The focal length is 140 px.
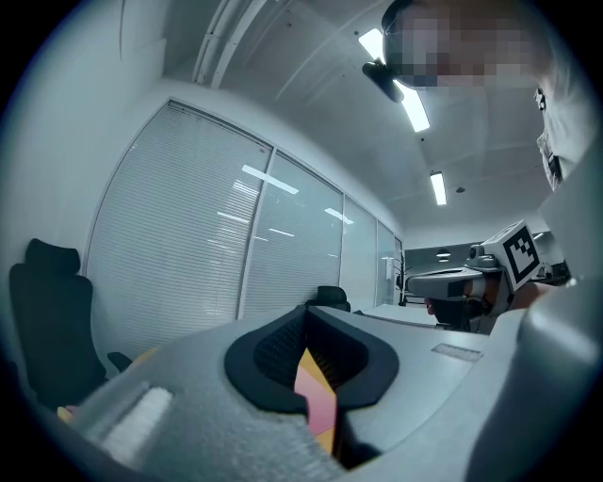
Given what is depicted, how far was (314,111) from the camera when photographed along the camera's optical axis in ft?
5.725

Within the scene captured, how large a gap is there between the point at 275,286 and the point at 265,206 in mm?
678

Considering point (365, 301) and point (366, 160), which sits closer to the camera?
point (365, 301)

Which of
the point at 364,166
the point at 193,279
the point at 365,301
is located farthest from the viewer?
the point at 364,166

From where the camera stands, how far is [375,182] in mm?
2759

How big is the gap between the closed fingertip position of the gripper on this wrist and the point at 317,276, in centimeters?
138.4

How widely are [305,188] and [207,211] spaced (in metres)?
0.985

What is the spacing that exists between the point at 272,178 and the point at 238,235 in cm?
61.6

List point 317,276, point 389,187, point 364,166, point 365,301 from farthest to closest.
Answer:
point 389,187 → point 364,166 → point 365,301 → point 317,276

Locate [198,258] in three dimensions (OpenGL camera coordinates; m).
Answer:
(-0.684, -0.135, -0.800)

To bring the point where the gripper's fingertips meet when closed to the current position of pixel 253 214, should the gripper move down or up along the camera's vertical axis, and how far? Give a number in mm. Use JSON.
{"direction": "up", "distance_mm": 243}

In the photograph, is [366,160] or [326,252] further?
[366,160]

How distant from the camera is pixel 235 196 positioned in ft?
3.294

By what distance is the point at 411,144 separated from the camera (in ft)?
6.609

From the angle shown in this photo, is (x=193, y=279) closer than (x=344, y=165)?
Yes

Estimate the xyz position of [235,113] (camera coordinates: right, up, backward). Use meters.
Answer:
(-0.646, 1.179, -1.009)

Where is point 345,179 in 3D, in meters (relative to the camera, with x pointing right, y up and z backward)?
(0.641, 0.900, -2.045)

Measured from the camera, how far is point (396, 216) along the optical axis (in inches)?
143.23

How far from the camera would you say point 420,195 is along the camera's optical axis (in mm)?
3039

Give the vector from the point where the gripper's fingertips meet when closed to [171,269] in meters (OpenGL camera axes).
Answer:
(-0.820, -0.144, -0.573)

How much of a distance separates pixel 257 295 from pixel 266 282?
117 mm

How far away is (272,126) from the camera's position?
127.8 cm

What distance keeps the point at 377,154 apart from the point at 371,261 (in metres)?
2.047

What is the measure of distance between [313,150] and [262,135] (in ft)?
2.309

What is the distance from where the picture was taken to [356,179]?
2.294 meters

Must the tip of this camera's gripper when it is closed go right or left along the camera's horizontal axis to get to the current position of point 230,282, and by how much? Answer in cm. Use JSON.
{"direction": "left", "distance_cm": 52.4}

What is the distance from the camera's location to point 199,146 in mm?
834
